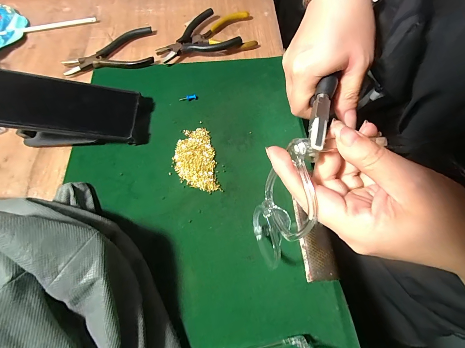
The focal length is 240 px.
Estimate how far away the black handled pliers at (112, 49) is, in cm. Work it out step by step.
Edges: (64, 71), (154, 60)
Physical span parallel to the image plane: about 14.7 cm
Span in pixels = sqrt((154 - 64)^2 + (71 - 60)^2) = 91 px
Distance = focal length * physical span / span in pixels = 240 * 14.7 / 91 = 38.8 cm
